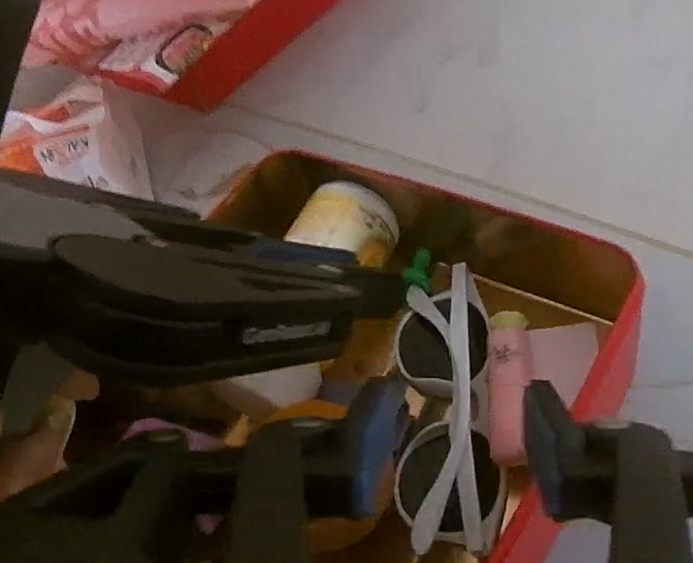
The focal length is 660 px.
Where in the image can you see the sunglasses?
(425, 346)

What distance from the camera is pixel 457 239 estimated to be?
287mm

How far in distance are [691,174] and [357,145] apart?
0.644ft

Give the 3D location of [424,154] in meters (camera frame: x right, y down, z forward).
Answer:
(0.044, -0.073, 0.374)

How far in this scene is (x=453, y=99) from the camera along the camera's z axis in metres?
0.398

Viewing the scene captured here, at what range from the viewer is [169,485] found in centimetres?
8.2

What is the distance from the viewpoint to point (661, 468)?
78 mm

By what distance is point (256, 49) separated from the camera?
0.476 m

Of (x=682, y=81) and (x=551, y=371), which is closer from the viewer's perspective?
(x=551, y=371)

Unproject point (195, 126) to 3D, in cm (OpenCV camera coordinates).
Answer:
(-11.2, -11.0, 46.5)

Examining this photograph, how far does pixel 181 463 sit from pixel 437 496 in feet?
0.498

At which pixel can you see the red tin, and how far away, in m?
(618, 346), 0.204 m

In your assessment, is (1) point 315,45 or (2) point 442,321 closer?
(2) point 442,321

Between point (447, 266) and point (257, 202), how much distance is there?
0.096m

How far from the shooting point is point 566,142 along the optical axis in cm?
34.8

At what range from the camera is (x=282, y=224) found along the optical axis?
333mm

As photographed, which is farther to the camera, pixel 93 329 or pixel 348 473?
pixel 93 329

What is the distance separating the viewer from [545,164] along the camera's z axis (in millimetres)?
343

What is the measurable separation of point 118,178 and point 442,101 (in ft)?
0.668

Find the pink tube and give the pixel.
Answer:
(507, 368)
